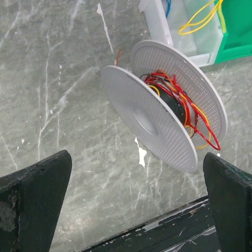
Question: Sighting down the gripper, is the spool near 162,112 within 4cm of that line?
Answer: no

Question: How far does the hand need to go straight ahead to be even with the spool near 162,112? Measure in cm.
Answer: 10.2cm or so.

